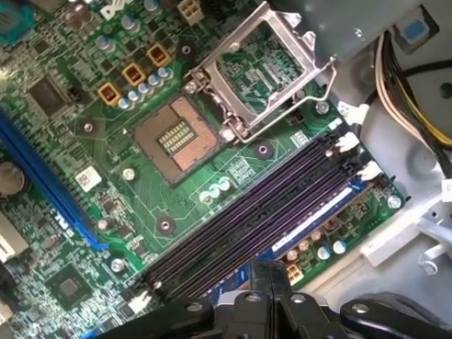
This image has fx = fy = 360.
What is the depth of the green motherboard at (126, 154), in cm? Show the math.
Real span ≈ 15.6 cm
Edges: (19, 41), (197, 229)
Apparent span = sqrt((197 - 19)^2 + (229 - 41)^2) = 259 px
Depth = focal length * real span / apparent span = 360 * 15.6 / 259 = 21.7 cm
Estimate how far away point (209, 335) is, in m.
0.099
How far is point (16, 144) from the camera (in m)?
0.209
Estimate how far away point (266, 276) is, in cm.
14.1
